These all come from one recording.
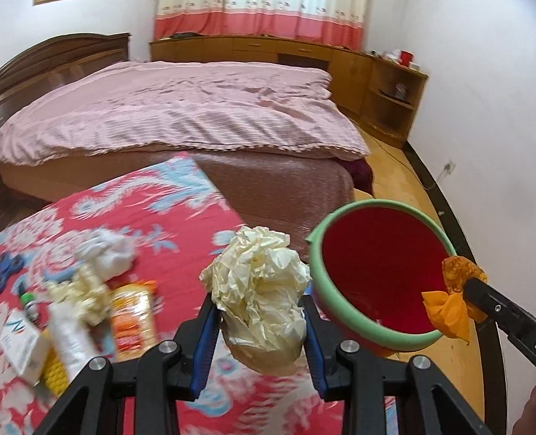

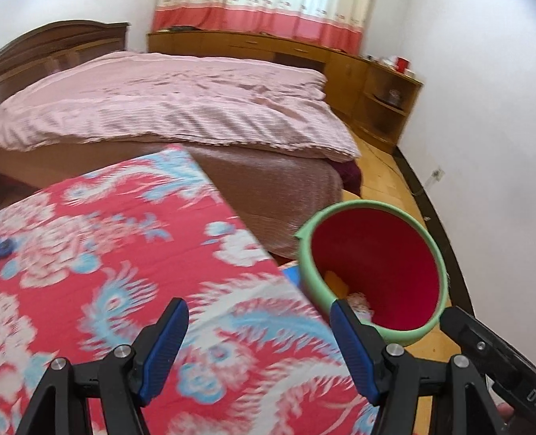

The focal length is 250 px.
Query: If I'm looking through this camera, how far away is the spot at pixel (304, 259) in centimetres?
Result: 30.0
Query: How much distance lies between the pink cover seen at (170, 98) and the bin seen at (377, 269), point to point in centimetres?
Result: 82.9
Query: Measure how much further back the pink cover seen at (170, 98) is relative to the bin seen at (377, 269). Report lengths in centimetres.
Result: 29.7
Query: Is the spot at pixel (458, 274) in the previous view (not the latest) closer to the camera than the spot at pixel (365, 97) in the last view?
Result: yes
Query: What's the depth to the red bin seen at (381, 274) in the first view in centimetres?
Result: 44.7
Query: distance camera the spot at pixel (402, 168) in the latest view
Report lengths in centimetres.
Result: 188.5
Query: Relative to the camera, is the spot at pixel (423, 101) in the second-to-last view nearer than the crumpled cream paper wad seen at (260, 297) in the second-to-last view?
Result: no
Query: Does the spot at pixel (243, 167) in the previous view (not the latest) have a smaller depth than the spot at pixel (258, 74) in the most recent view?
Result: yes
